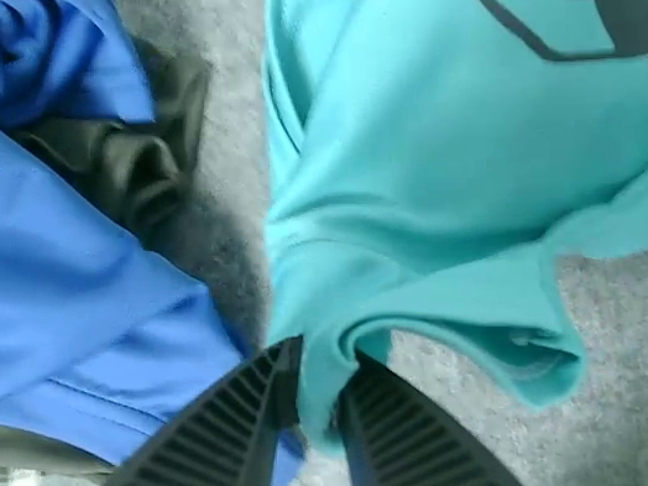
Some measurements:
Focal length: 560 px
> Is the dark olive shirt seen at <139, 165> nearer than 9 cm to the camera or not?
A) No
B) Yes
A
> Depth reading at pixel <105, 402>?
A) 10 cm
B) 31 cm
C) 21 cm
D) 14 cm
C
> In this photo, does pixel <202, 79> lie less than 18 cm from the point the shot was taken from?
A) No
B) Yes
A
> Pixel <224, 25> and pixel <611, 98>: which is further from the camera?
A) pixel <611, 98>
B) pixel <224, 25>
B
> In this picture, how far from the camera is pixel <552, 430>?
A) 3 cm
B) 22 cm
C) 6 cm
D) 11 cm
B
